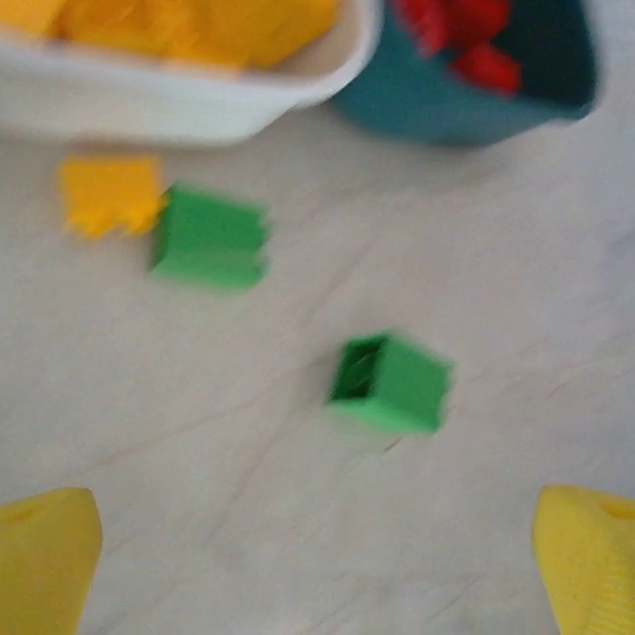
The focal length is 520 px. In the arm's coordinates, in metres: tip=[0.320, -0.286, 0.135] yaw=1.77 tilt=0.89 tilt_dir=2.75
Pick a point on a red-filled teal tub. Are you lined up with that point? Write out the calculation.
Red-filled teal tub: at (451, 99)
Spot straight below the gripper: (135, 486)
Error right in the picture ≈ 0.099 m
Error up in the picture ≈ 0.153 m
Picture right, in the arm's axes = (cos(yaw), sin(yaw)) = (cos(1.77), sin(1.77)) = (-0.198, 0.980)
Picture up, in the arm's axes = (-sin(yaw), cos(yaw)) = (-0.980, -0.198)
Move = error right × picture right + error up × picture up = 0.099 × (-0.198, 0.980) + 0.153 × (-0.980, -0.198) = (-0.170, 0.067) m
New position = tip + move = (0.320, -0.286) + (-0.170, 0.067) = (0.150, -0.219) m
Distance to move = √((-0.170)² + 0.067²) = 0.183 m
Lined up (within 0.02 m)? 0.183 ≥ 0.02, so no
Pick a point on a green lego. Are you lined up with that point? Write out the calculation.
Green lego: at (209, 236)
Spot straight below the gripper: (135, 486)
Error right in the picture ≈ 0.015 m
Error up in the picture ≈ 0.090 m
Picture right, in the arm's axes = (cos(yaw), sin(yaw)) = (cos(1.77), sin(1.77)) = (-0.198, 0.980)
Picture up, in the arm's axes = (-sin(yaw), cos(yaw)) = (-0.980, -0.198)
Move = error right × picture right + error up × picture up = 0.015 × (-0.198, 0.980) + 0.090 × (-0.980, -0.198) = (-0.091, -0.003) m
New position = tip + move = (0.320, -0.286) + (-0.091, -0.003) = (0.229, -0.289) m
Distance to move = √((-0.091)² + (-0.003)²) = 0.091 m
Lined up (within 0.02 m)? 0.091 ≥ 0.02, so no
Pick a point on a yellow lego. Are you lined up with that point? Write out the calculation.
Yellow lego: at (110, 195)
Spot straight below the gripper: (135, 486)
Error right in the picture ≈ -0.022 m
Error up in the picture ≈ 0.097 m
Picture right, in the arm's axes = (cos(yaw), sin(yaw)) = (cos(1.77), sin(1.77)) = (-0.198, 0.980)
Picture up, in the arm's axes = (-sin(yaw), cos(yaw)) = (-0.980, -0.198)
Move = error right × picture right + error up × picture up = -0.022 × (-0.198, 0.980) + 0.097 × (-0.980, -0.198) = (-0.091, -0.041) m
New position = tip + move = (0.320, -0.286) + (-0.091, -0.041) = (0.229, -0.327) m
Distance to move = √((-0.091)² + (-0.041)²) = 0.100 m
Lined up (within 0.02 m)? 0.100 ≥ 0.02, so no
